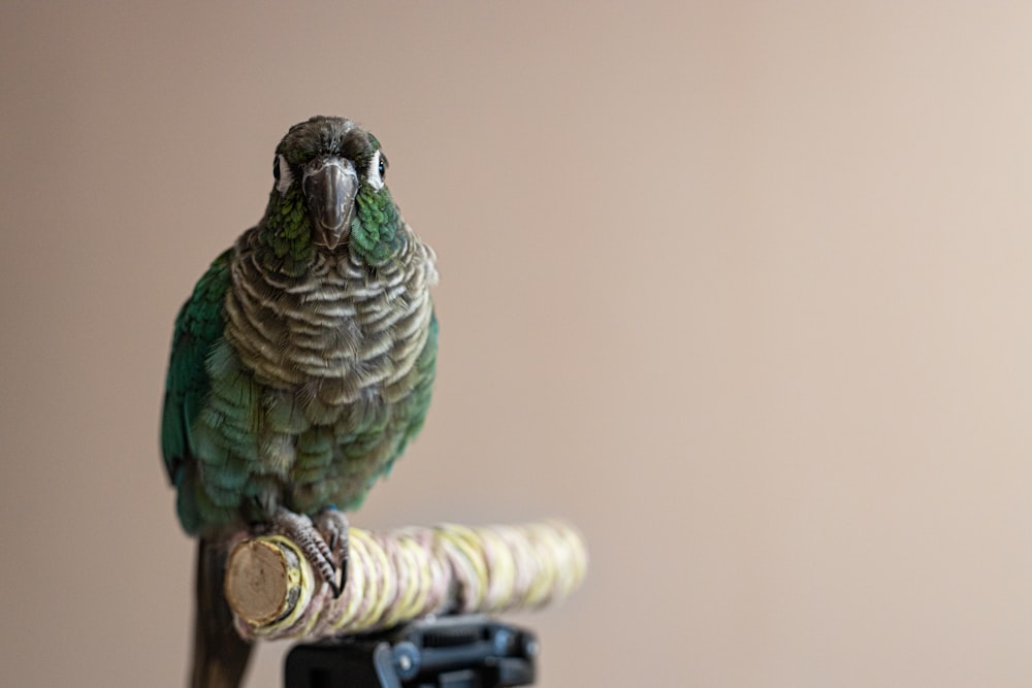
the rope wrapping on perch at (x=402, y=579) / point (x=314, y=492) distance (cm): 3.6
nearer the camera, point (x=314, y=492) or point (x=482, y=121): point (x=314, y=492)
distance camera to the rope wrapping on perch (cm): 44.0
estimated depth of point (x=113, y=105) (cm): 50.6
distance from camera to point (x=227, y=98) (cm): 50.1
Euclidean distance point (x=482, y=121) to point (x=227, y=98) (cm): 11.3
